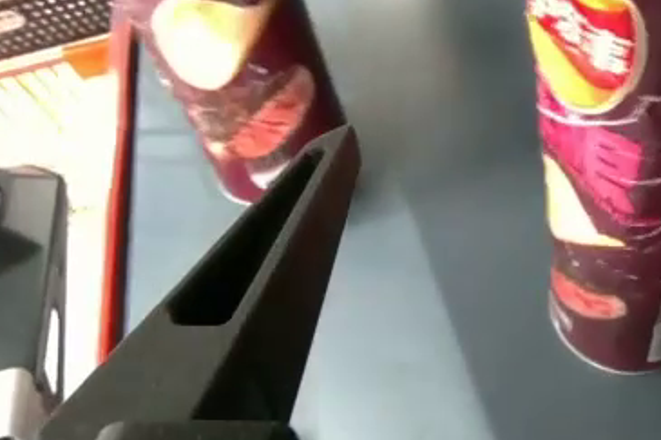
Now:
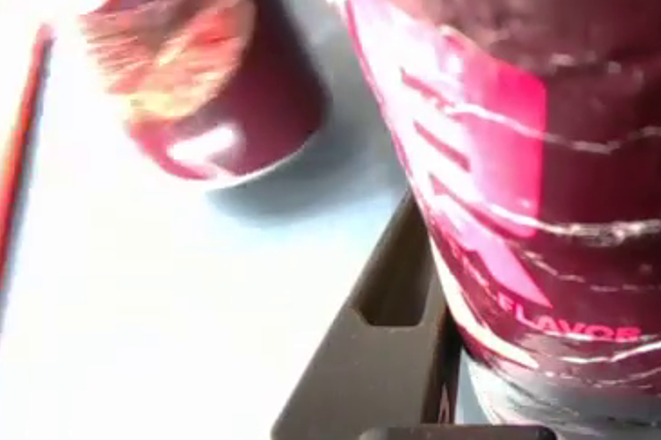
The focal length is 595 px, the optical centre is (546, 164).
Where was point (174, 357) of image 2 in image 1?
hidden
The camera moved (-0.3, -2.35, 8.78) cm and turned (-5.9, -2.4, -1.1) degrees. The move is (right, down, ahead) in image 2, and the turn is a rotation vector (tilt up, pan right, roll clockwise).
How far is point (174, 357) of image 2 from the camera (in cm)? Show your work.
Match in image 1: hidden, so can't triangulate
Depth ≈ 20.3 cm
